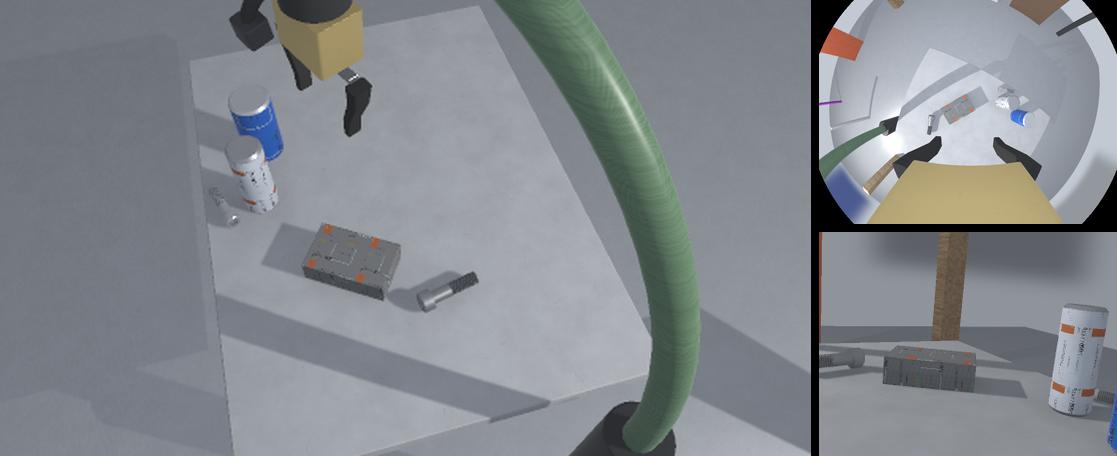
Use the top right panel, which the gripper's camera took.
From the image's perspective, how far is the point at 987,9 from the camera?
94.4cm

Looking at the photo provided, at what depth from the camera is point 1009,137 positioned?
471mm

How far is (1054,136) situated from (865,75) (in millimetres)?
3550

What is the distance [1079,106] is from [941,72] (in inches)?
109.90

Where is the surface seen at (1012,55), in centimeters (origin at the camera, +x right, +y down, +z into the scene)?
(58.4, -74.3, 106.8)

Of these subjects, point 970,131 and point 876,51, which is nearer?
point 970,131

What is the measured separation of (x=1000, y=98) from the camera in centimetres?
38.5

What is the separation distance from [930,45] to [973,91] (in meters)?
1.074

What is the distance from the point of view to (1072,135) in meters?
1.321

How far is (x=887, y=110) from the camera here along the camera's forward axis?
108.7 centimetres

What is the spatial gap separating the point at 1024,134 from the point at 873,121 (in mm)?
1941

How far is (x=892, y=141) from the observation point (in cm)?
114.7

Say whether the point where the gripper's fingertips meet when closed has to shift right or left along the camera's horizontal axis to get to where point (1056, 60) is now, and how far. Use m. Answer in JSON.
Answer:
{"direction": "right", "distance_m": 1.574}

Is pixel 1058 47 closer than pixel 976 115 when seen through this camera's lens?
No

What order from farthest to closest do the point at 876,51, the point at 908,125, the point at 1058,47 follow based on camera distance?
the point at 1058,47, the point at 876,51, the point at 908,125

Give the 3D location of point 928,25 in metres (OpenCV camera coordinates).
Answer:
(-0.559, -1.227, 0.953)

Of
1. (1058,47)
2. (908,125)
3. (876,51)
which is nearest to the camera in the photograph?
(908,125)

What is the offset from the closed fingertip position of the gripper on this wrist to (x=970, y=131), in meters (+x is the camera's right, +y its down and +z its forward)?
(0.011, 0.047, 0.313)

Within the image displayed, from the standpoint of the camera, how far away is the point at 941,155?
46.8 cm

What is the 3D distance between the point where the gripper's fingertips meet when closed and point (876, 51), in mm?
2039

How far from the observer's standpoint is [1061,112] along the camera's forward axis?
1215 mm

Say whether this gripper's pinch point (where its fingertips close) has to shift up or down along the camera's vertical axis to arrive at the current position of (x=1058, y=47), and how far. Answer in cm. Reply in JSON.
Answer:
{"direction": "up", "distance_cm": 128.3}

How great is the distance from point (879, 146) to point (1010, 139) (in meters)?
1.909

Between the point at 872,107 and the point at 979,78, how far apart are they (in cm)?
169.4

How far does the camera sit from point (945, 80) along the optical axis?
421 millimetres

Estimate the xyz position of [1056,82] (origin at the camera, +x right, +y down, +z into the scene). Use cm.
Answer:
(148.5, -49.5, 114.0)
